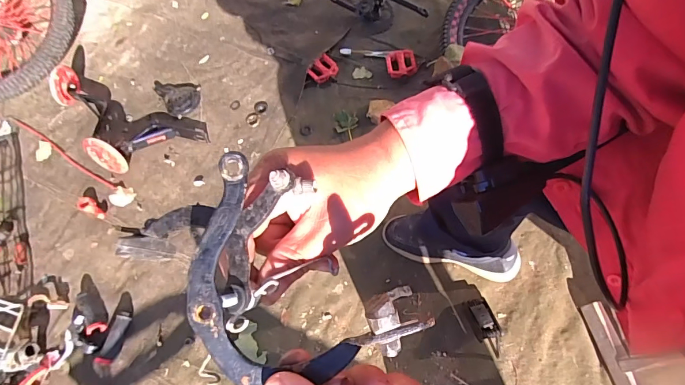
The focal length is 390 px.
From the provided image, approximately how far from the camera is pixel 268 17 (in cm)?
122.5

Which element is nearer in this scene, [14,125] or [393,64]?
[393,64]

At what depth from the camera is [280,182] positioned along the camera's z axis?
8.39 inches

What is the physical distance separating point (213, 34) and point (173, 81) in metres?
0.197

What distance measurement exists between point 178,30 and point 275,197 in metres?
1.272

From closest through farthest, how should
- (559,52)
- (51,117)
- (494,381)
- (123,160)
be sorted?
(559,52) < (494,381) < (123,160) < (51,117)

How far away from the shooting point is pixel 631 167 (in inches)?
12.39

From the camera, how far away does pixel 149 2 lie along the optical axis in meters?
1.393

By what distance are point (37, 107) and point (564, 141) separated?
144.9 centimetres

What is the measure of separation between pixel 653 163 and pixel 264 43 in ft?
3.593

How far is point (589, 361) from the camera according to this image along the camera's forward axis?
638 mm

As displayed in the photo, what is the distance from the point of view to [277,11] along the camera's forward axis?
1.217 m

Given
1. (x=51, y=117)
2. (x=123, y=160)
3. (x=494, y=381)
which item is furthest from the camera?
(x=51, y=117)

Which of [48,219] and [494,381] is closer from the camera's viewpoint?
[494,381]

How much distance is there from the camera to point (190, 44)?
1246 millimetres

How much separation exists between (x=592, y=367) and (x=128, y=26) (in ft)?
5.132

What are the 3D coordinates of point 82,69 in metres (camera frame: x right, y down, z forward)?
(-0.792, -0.376, 1.294)

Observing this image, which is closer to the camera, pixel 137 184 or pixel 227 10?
pixel 137 184

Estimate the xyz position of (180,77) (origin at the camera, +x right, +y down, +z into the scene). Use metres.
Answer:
(-0.459, -0.328, 1.184)

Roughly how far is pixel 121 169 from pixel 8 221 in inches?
11.88

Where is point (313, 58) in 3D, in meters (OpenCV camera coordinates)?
(-0.075, -0.368, 1.102)

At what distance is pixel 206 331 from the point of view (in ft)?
0.616

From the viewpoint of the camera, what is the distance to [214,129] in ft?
3.475
